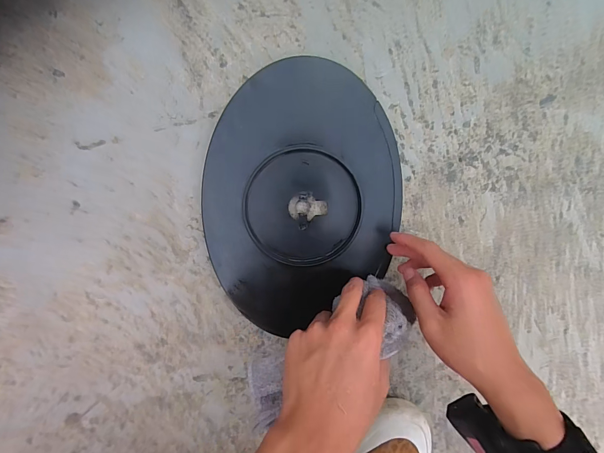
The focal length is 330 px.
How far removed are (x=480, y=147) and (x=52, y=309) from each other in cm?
53.4

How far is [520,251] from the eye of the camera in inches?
16.02

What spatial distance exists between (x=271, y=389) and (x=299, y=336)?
0.06 m

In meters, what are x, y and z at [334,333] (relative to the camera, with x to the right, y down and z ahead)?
(0.027, 0.090, 0.273)

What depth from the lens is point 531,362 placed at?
0.43 m

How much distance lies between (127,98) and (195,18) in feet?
0.36

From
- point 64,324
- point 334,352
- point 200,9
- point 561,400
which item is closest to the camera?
point 334,352

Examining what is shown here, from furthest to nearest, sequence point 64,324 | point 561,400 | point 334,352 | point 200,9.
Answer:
point 561,400
point 64,324
point 200,9
point 334,352

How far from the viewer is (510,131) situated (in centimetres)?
38.2

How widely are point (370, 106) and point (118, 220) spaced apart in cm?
30.7

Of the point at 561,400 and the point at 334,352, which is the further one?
the point at 561,400

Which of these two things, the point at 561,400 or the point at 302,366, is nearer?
the point at 302,366

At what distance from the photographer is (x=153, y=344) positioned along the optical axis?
0.40 m

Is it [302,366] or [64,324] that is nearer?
[302,366]

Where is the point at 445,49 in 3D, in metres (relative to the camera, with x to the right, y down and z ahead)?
(0.158, -0.195, 0.361)

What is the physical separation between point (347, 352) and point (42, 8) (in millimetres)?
445

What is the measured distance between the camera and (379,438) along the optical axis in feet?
1.29

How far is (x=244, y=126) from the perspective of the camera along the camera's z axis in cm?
34.4

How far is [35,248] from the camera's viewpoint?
368mm

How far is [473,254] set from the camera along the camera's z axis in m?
0.40

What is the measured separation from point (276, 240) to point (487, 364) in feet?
0.75

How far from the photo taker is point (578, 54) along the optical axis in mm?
373

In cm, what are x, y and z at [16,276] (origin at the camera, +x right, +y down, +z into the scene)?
(-32.4, 5.7, 37.2)
